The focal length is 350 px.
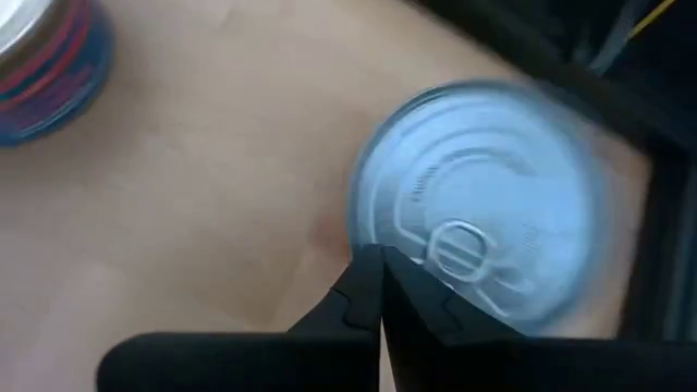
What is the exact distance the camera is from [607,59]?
0.173 metres

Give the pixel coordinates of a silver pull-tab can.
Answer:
(478, 245)

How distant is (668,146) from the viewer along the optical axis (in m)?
0.189

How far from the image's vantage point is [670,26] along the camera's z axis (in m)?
0.194

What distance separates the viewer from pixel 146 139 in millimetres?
125

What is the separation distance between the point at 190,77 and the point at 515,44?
150mm

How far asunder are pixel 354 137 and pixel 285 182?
35mm

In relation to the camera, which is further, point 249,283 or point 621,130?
point 621,130

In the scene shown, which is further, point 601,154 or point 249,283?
point 601,154

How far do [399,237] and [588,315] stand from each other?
0.112 meters

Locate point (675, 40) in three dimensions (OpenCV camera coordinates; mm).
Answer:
(180, -86, 194)

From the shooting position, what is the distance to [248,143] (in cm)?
13.6

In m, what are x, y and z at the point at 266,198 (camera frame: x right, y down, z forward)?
(-0.032, 0.001, 0.135)

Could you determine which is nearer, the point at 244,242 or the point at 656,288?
the point at 244,242

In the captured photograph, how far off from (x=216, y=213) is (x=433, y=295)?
0.290ft

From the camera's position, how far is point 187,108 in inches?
5.14

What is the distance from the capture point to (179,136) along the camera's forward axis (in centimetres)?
12.9

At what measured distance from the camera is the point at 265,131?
138 millimetres
